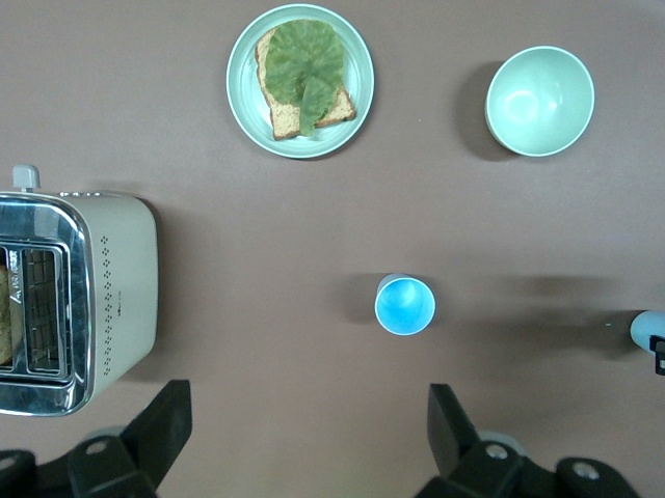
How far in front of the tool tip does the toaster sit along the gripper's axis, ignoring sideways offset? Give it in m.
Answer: 0.266
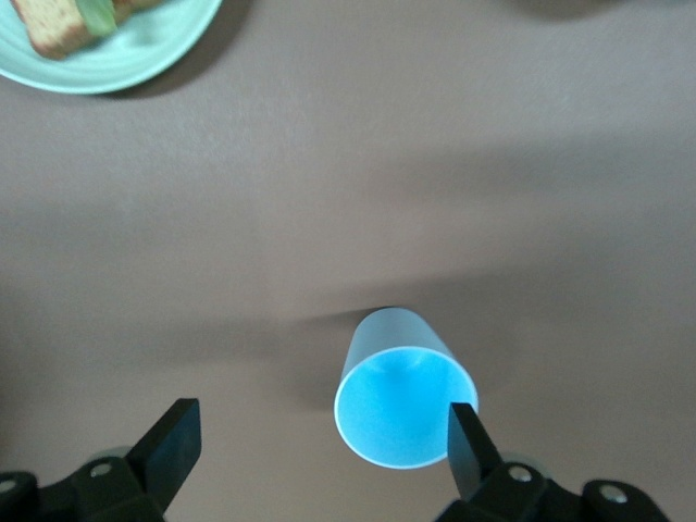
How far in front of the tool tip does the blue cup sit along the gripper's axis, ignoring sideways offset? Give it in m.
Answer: 0.141
